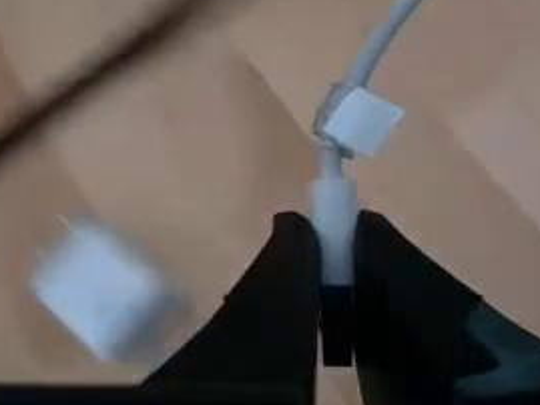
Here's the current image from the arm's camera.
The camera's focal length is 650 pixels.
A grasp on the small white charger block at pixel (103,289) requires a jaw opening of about 46mm.
